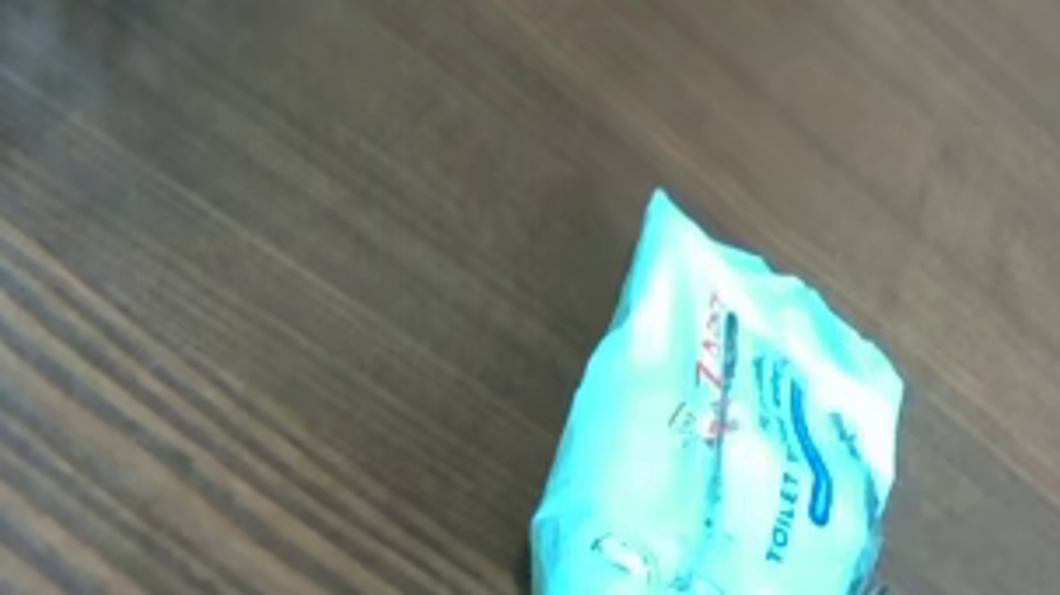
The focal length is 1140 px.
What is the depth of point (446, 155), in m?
0.258
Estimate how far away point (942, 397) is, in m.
0.318
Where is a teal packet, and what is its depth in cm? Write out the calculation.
Position in the image: (704, 530)
Endpoints: (561, 447), (876, 555)
Apparent span = √((876 - 561)² + (555 - 447)²) = 333 px
Real span ≈ 6.5 cm
Depth = focal length × real span / apparent span = 1140 × 6.5 / 333 = 22.3 cm
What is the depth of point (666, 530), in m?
0.210
